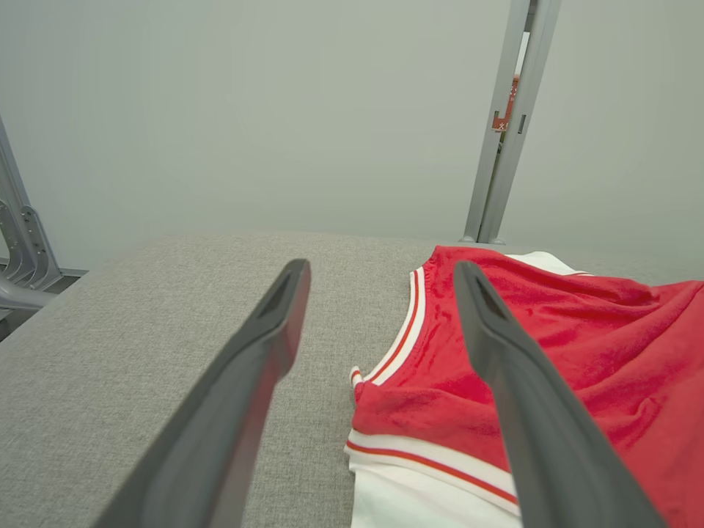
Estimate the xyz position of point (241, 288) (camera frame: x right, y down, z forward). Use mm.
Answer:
(-108, 24, 359)

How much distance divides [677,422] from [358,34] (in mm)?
669

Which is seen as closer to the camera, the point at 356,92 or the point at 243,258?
the point at 243,258

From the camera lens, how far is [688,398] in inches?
9.24

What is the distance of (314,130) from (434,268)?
459 mm

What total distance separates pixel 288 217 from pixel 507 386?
0.757m

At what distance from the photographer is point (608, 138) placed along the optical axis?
0.663 metres

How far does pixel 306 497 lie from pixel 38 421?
183mm

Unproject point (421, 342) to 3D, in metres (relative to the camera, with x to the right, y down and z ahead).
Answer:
(0.056, 0.063, 0.289)

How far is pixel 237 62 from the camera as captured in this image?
0.645 m

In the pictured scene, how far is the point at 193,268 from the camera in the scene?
0.395 m

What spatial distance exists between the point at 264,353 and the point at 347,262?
332 mm

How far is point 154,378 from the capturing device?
264 millimetres

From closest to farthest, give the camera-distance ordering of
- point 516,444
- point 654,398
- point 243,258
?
point 516,444
point 654,398
point 243,258

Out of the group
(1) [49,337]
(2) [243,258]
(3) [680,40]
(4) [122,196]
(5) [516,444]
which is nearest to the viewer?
(5) [516,444]

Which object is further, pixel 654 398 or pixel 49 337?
pixel 49 337

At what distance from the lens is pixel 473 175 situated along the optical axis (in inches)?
28.39

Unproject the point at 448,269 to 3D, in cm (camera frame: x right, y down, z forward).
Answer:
(9.5, 0.5, 34.8)

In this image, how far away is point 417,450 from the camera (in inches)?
8.13

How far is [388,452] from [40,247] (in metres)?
1.035

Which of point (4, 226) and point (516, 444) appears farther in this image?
point (4, 226)

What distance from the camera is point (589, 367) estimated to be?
26.1 centimetres

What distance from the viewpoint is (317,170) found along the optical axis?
738 millimetres
